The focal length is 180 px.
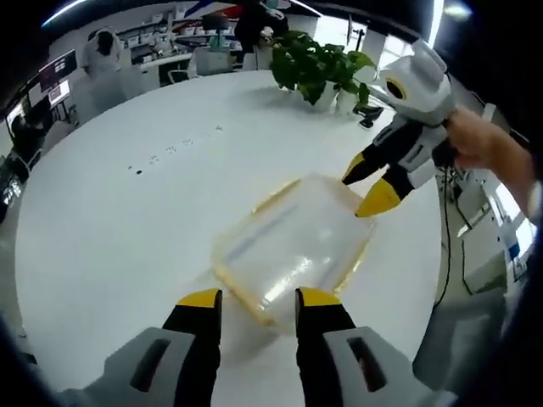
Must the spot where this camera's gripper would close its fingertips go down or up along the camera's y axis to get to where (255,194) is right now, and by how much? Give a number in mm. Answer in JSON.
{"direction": "up", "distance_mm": 67}

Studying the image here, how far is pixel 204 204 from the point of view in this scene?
0.251 meters

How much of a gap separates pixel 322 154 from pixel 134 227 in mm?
368

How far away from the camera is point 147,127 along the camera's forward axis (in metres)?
0.379

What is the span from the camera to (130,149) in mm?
320

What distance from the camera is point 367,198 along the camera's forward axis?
161 millimetres

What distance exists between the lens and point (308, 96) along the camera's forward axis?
48.9 cm

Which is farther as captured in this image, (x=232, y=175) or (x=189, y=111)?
(x=189, y=111)

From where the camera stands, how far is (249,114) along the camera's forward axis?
0.431 metres

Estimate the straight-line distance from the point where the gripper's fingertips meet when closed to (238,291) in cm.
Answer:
7.5

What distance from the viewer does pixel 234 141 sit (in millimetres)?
349

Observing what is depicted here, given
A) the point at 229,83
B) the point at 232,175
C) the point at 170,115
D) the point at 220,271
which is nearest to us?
the point at 220,271

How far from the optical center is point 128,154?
0.309 metres

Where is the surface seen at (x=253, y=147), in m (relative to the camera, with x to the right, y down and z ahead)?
(-0.029, -0.115, 0.340)

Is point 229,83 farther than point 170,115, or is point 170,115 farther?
point 229,83

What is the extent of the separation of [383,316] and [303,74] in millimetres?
611

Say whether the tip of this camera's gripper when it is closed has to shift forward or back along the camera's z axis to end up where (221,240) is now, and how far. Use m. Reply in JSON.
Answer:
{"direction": "forward", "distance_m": 0.096}

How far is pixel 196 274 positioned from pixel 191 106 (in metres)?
0.493

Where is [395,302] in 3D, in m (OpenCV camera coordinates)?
(0.182, 0.138, 0.179)

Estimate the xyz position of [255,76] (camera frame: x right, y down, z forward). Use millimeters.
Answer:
(-60, -627, 709)

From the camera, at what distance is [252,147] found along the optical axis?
0.340m

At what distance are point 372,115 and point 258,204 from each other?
1.810 ft

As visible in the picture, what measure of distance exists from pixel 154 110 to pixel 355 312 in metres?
0.715

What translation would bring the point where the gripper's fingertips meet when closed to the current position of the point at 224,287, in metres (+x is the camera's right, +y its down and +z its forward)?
(-0.048, 0.044, 0.062)

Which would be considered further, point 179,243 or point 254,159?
point 254,159

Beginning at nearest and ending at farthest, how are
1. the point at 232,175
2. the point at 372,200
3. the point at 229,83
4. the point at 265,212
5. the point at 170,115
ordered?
the point at 372,200 → the point at 265,212 → the point at 232,175 → the point at 170,115 → the point at 229,83

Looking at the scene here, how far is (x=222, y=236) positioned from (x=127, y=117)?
603 millimetres
